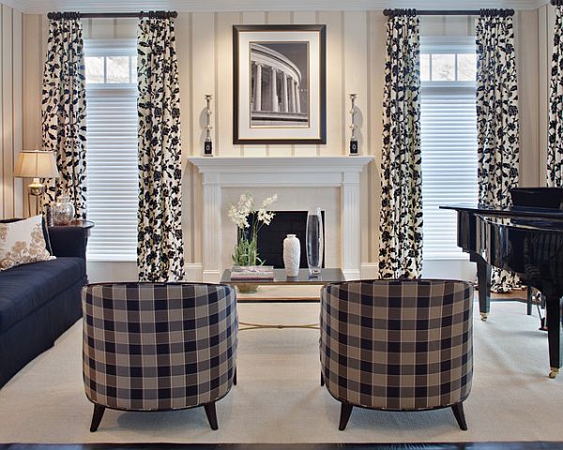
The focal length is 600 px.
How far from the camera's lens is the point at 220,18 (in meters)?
6.39

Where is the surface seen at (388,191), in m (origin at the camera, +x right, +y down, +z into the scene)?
(1.13, -0.35, 6.32)

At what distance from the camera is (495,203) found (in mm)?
6105

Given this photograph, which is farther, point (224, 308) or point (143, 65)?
point (143, 65)

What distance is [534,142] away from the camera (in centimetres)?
639

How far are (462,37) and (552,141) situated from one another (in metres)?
1.49

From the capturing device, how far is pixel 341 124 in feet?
21.1

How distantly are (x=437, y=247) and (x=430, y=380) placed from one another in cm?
407

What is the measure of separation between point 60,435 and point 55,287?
1.76 metres

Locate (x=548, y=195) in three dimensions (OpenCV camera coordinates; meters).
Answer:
(2.07, -0.23, 4.64)

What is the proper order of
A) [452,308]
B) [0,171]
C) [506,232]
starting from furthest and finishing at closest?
[0,171]
[506,232]
[452,308]

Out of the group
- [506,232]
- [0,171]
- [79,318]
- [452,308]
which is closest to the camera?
[452,308]

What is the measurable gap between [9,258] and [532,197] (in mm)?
4116

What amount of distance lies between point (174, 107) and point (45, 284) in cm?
276

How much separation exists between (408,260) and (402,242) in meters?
0.21

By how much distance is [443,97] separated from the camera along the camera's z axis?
21.4ft

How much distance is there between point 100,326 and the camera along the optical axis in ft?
8.99

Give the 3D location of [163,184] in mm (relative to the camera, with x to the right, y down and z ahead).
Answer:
(-1242, -430, 6305)

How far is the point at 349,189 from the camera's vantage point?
641 centimetres

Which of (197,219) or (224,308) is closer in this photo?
(224,308)

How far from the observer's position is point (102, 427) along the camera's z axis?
114 inches

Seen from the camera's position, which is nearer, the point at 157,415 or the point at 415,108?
the point at 157,415

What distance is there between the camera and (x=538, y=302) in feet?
17.3
